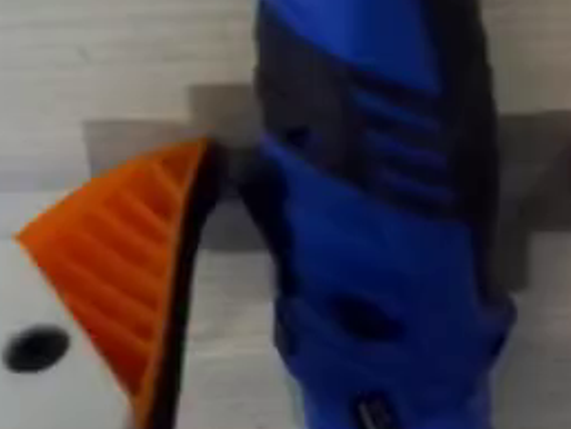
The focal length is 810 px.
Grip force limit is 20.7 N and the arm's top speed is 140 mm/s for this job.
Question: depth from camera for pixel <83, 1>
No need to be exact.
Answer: It's about 18 cm away.

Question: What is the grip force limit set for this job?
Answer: 20.7 N

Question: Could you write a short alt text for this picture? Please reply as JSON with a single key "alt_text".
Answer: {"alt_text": "Blurry close-up of a blue and black object beside an orange, ribbed piece on a pale surface"}

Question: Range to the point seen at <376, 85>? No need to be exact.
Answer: The camera is 17 cm from the point seen at <376, 85>.

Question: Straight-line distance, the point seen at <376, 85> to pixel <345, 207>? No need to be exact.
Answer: Straight line: 3 cm.

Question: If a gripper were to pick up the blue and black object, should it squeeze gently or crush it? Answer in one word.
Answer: Gently

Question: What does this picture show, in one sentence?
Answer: A blurry close-up shows a blue and black object on a light, patterned surface, with an orange ribbed piece edged in black and a white part with a dark oval spot to its left.

